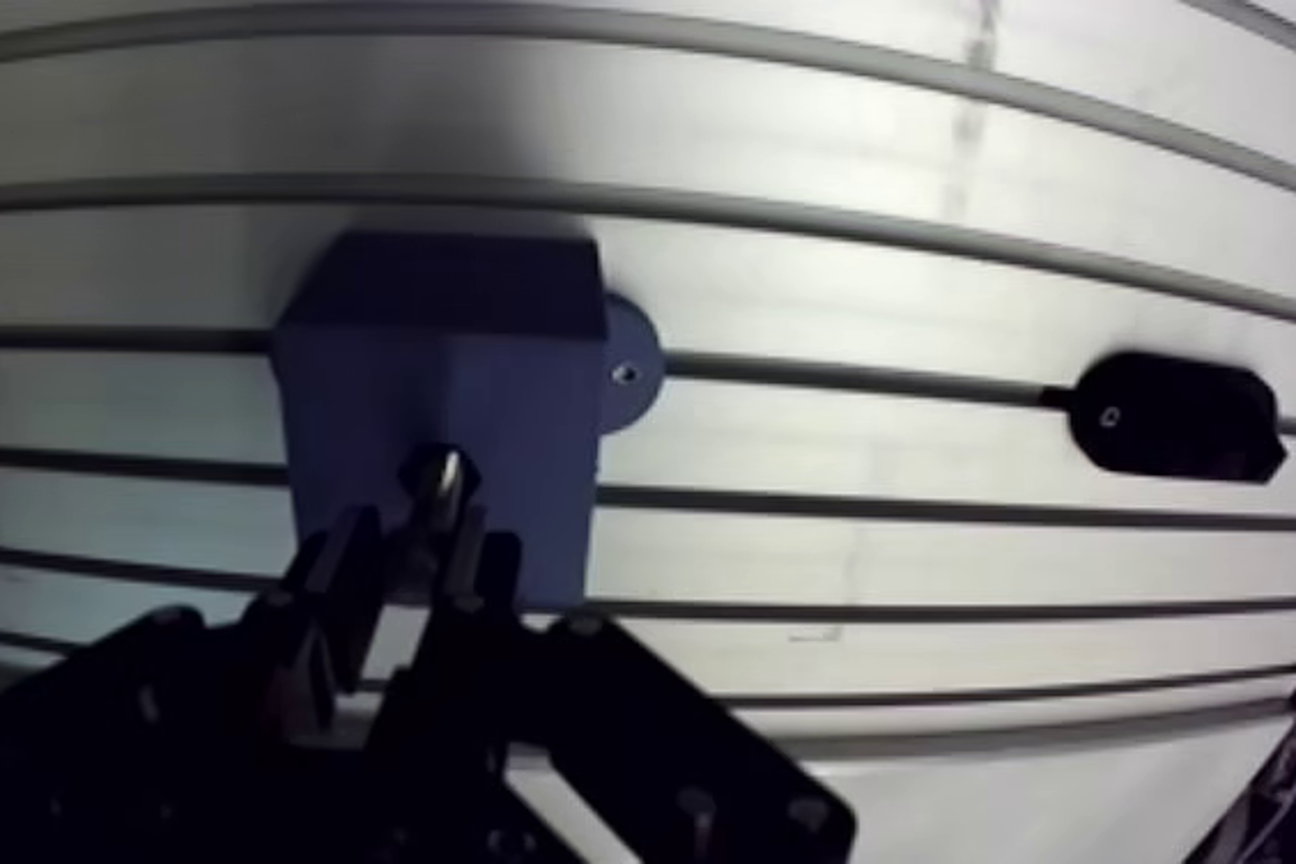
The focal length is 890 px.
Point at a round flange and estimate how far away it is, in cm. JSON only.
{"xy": [635, 355], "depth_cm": 25.7}
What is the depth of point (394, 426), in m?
0.20
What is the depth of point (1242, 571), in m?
0.32
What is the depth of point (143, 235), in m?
0.24
